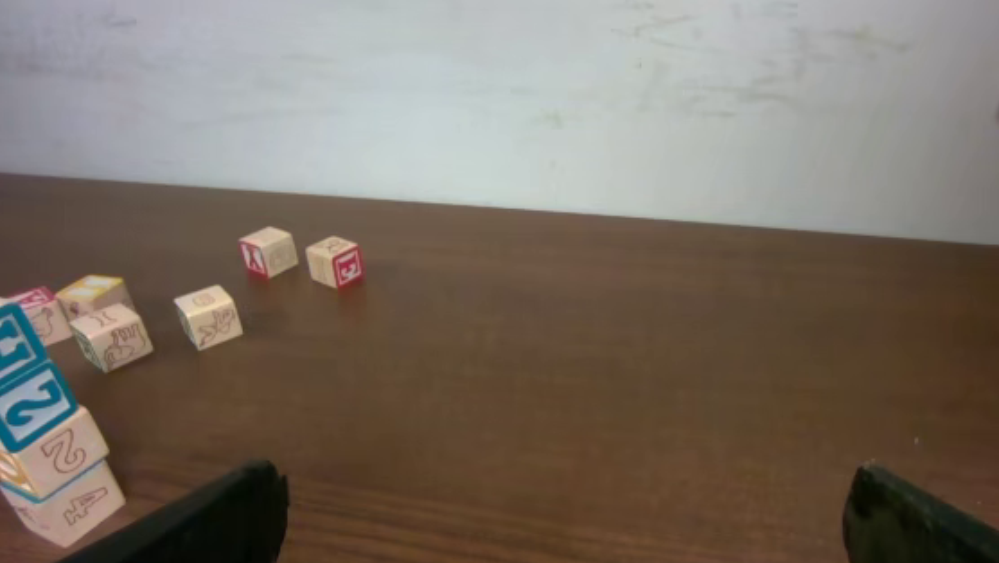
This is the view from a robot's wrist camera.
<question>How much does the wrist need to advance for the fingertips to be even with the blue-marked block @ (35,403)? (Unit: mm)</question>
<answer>126 mm</answer>
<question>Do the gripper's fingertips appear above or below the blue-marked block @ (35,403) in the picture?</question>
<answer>below</answer>
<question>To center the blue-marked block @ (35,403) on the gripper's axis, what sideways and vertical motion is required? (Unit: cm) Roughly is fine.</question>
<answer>22 cm left and 8 cm down</answer>
